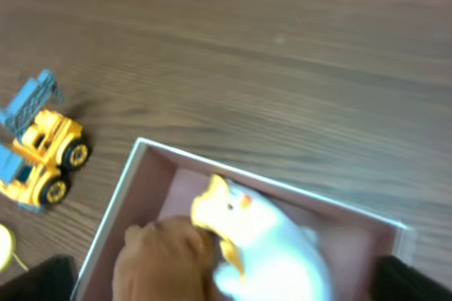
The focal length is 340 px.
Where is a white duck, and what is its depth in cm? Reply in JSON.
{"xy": [274, 276], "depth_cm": 23.1}
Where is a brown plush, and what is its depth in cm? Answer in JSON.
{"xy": [163, 286], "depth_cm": 23.6}
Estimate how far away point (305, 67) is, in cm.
34.2
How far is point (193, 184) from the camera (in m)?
0.33
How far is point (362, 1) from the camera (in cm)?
34.8
